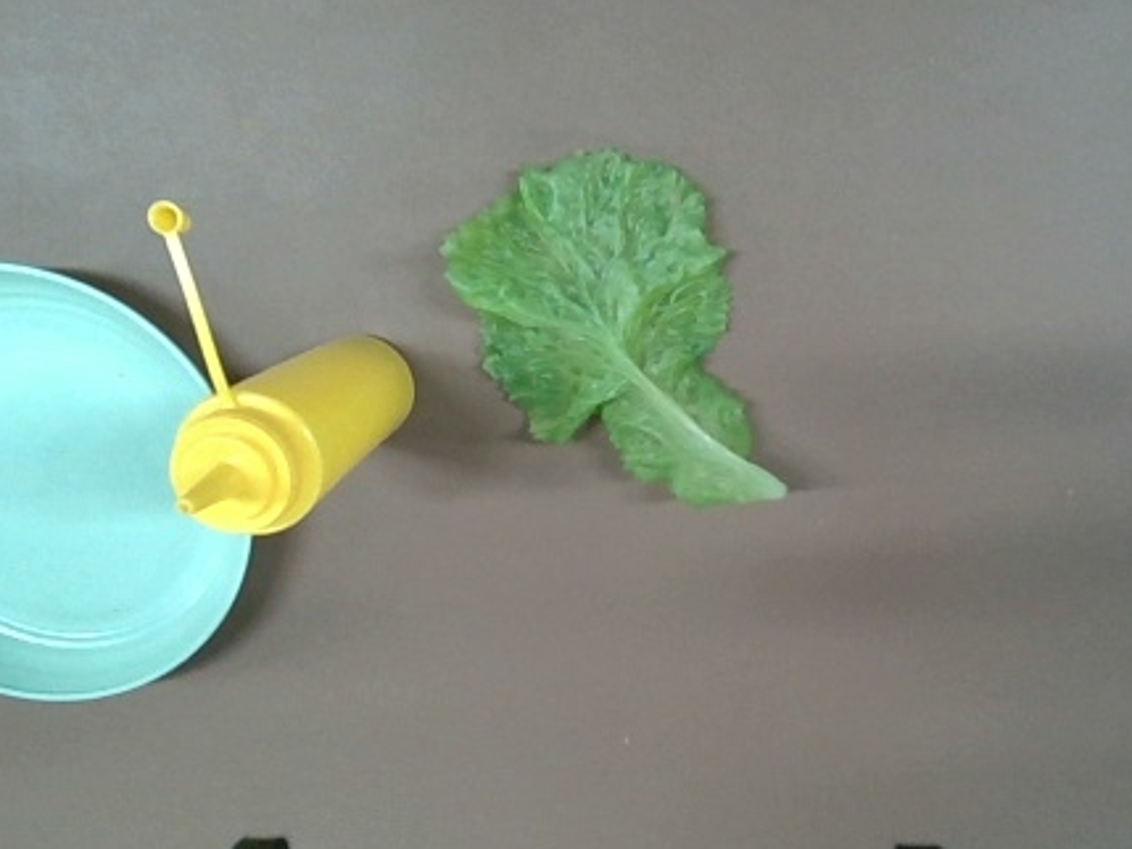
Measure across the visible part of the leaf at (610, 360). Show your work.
Actual span ~ 13.7 cm
Edges: (561, 162), (640, 479)
Span in the image = sqrt((640 - 561)**2 + (479 - 162)**2) = 327 px
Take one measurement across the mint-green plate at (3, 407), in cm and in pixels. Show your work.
Actual span ~ 19.5 cm
Edges: (34, 270), (34, 697)
Span in the image = 697 - 270 = 427 px
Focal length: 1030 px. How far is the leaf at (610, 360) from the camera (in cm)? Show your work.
Distance = focal length * actual span / span in the image = 1030 * 13.7 / 327 = 43.2 cm
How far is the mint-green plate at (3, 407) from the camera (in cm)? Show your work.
Distance = focal length * actual span / span in the image = 1030 * 19.5 / 427 = 47.0 cm
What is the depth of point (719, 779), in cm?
51.2
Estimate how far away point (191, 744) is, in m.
0.505
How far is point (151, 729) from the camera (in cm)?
50.2
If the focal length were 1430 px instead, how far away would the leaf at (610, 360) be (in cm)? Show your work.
Distance = focal length * actual span / span in the image = 1430 * 13.7 / 327 = 59.9 cm
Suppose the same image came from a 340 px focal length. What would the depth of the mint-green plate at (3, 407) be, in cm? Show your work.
Distance = focal length * actual span / span in the image = 340 * 19.5 / 427 = 15.5 cm
